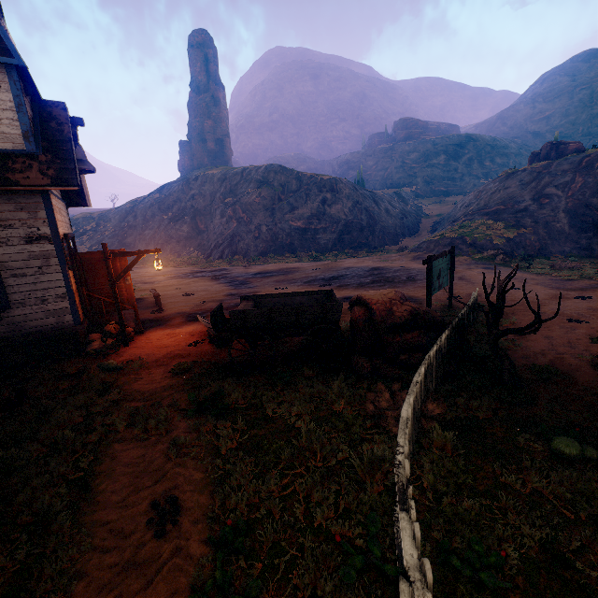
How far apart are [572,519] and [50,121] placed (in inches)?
562

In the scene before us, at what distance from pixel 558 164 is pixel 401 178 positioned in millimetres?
36488

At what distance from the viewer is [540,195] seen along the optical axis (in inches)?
1014

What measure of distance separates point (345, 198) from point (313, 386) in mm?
35037

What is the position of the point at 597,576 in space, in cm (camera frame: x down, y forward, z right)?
(269, 289, 289)

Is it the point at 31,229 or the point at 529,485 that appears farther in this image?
the point at 31,229

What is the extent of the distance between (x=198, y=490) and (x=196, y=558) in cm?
93

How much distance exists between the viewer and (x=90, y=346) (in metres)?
9.45

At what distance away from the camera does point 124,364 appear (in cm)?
836

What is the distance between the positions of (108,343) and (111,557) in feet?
25.1

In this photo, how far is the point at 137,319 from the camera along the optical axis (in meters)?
11.1

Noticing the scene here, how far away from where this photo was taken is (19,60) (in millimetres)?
7469

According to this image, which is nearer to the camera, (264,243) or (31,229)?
(31,229)

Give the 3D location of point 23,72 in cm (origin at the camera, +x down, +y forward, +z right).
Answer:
(-602, 795, -732)

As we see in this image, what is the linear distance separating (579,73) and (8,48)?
98.8 m

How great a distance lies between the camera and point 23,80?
27.4 feet

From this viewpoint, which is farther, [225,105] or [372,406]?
[225,105]

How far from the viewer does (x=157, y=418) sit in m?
5.65

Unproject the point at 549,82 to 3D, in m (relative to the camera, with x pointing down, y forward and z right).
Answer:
(-50.55, 69.88, 58.63)

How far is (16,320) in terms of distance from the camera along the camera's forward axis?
8422mm

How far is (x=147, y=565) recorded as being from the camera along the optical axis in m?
3.27

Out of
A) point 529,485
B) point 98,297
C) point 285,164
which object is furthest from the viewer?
point 285,164

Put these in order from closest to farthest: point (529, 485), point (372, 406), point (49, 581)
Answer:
1. point (49, 581)
2. point (529, 485)
3. point (372, 406)
